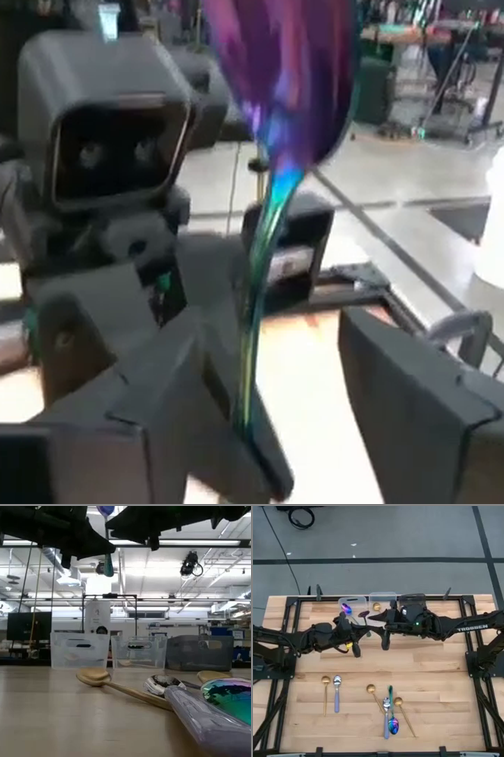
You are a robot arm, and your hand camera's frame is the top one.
How far away from the fingertips is the iridescent spoon at pixel <284, 78>, in centimeters? Roughly is fine. Just the number. 5
